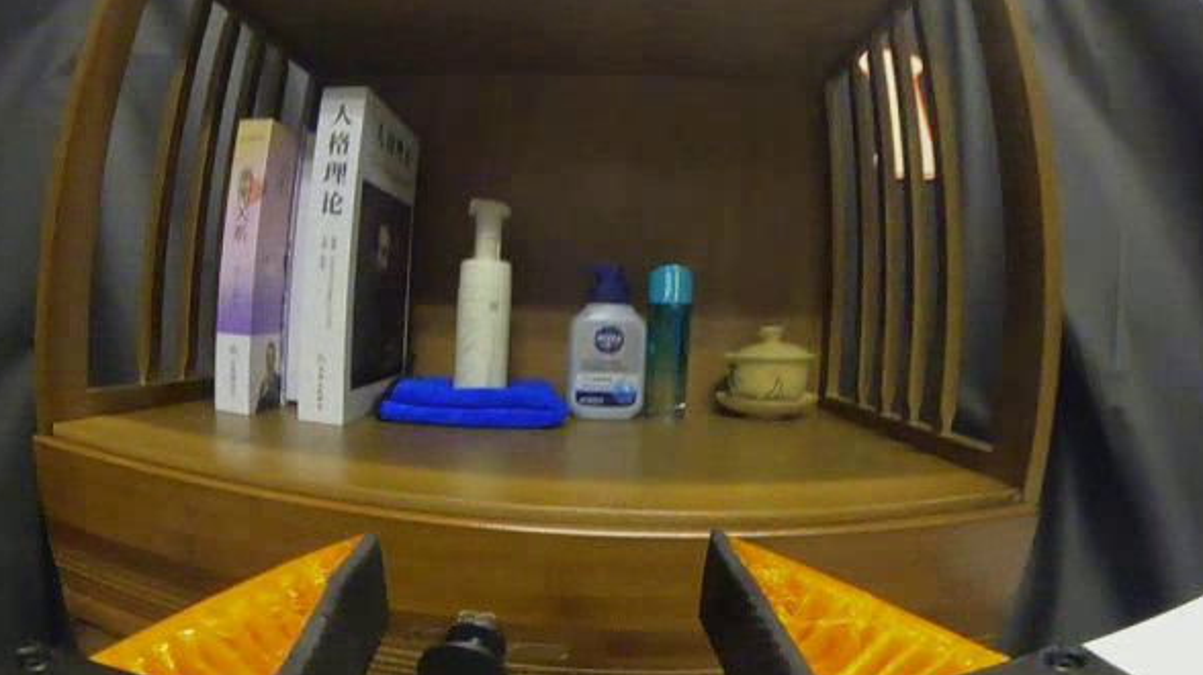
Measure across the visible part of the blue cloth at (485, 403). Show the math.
Actual span ≈ 14.6 cm
Opposite edges: (383, 402), (563, 405)
Span in pixels = sqrt((563 - 383)^2 + (405 - 402)^2) = 180 px
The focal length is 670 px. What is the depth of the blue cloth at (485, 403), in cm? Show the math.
Depth = focal length * actual span / span in pixels = 670 * 14.6 / 180 = 54.3 cm
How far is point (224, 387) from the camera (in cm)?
46.7
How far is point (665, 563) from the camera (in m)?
0.274
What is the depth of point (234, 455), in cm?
33.7
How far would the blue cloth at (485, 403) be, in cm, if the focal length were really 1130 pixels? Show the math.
Depth = focal length * actual span / span in pixels = 1130 * 14.6 / 180 = 91.7 cm
